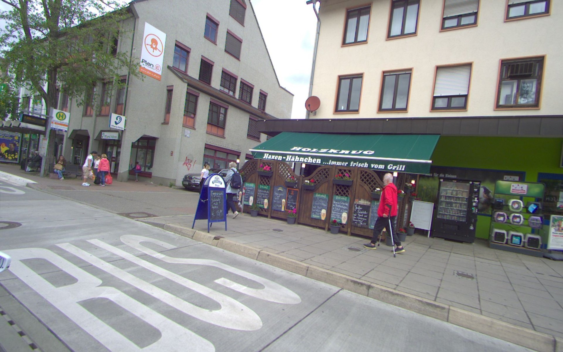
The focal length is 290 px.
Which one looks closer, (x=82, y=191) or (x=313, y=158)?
(x=313, y=158)

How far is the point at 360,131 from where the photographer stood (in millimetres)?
10371

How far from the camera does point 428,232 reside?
410 inches

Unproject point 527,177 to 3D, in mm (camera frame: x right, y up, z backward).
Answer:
(7993, 209, -9440)

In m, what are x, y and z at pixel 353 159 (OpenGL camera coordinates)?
(2.03, 0.68, -8.31)

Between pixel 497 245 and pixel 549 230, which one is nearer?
pixel 497 245

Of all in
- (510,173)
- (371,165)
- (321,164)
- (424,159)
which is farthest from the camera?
(510,173)

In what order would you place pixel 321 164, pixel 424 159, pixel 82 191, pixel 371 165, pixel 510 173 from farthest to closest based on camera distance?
pixel 82 191 → pixel 510 173 → pixel 321 164 → pixel 371 165 → pixel 424 159

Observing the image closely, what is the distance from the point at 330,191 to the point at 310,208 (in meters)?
0.82

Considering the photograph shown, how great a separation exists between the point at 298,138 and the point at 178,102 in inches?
442

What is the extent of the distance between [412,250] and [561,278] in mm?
2786

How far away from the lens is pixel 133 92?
17.7 meters

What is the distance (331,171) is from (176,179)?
13610 millimetres

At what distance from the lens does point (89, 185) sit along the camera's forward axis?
13.8 meters

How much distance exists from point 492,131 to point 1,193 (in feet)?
48.3

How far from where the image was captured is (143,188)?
622 inches

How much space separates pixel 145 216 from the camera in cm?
772

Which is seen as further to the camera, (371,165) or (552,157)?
(552,157)

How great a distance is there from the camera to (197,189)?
17745 mm

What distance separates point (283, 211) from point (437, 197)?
233 inches

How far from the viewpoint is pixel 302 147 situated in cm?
999

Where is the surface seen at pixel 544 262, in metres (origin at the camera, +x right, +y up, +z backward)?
(6.77, -1.95, -7.48)

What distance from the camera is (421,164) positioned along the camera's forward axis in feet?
24.3
